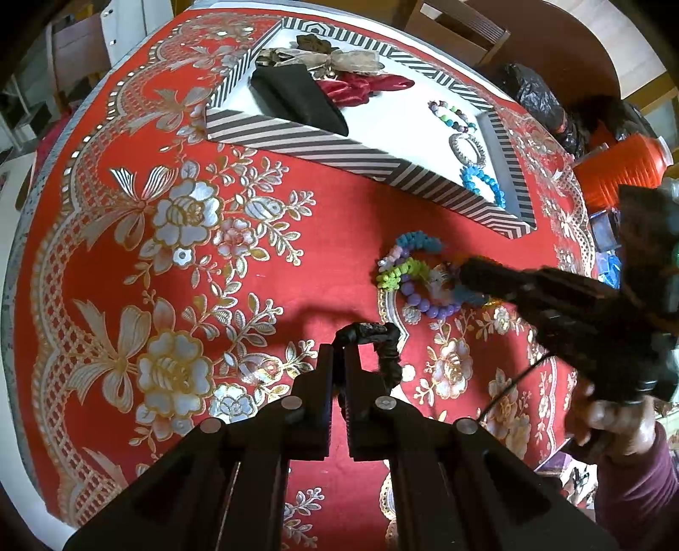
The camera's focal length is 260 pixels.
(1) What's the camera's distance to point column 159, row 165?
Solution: Approximately 14.5 centimetres.
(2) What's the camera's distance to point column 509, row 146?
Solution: Approximately 26.3 centimetres.
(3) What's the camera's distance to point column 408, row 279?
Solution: Approximately 18.2 centimetres.
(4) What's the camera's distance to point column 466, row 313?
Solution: Approximately 20.6 centimetres.
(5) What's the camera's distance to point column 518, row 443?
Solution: Approximately 20.3 centimetres.
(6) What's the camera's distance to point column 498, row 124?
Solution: Approximately 27.8 centimetres.
